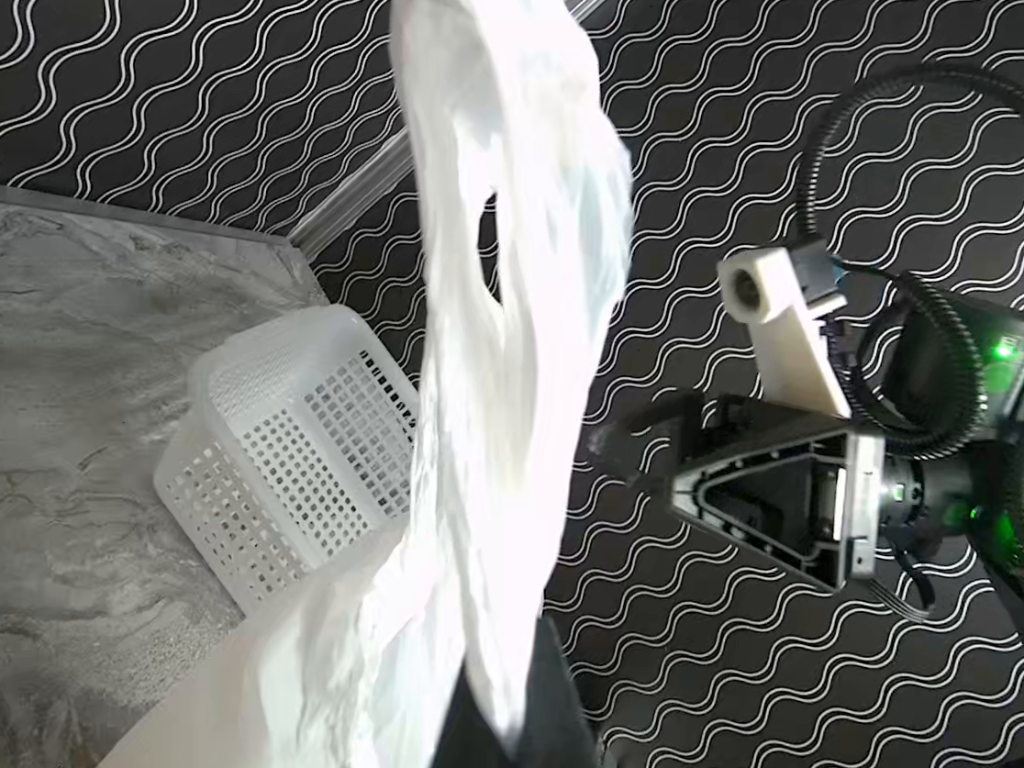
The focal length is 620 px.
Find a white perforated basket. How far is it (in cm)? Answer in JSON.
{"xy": [327, 387], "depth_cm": 62.7}
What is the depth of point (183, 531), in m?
0.442
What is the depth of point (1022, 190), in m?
0.636
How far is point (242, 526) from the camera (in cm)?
41.1
